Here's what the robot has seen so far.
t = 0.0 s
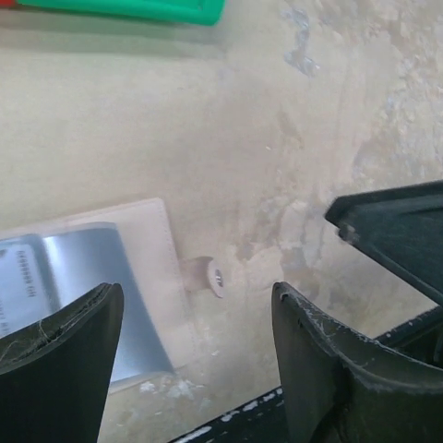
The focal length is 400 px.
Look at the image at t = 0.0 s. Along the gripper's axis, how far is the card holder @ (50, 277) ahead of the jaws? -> About 44 millimetres
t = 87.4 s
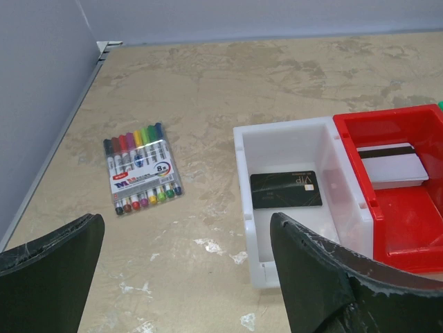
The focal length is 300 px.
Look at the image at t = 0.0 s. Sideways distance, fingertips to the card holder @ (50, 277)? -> Left by 84 millimetres
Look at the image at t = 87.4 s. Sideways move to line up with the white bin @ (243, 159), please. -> Right by 56 millimetres
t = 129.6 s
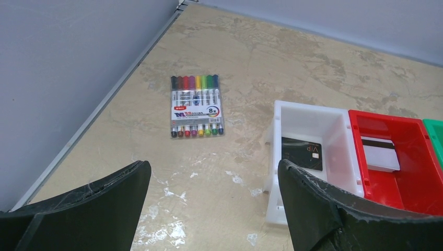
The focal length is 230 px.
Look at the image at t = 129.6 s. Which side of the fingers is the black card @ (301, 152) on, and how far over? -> Right by 145 millimetres
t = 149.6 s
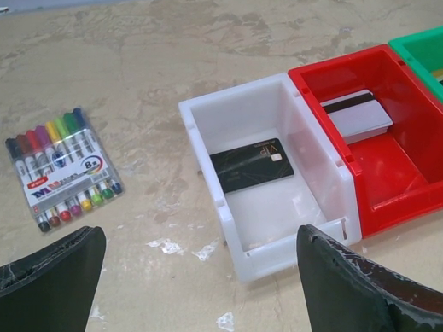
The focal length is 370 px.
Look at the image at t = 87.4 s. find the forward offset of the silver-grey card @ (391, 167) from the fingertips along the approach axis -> About 168 millimetres
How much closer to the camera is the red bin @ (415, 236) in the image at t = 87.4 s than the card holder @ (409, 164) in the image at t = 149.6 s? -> 64 millimetres
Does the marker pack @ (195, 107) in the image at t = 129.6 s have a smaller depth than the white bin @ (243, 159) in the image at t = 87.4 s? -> No
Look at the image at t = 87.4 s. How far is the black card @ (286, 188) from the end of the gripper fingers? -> About 271 millimetres
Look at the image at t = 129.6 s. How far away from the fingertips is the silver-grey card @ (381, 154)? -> About 368 millimetres
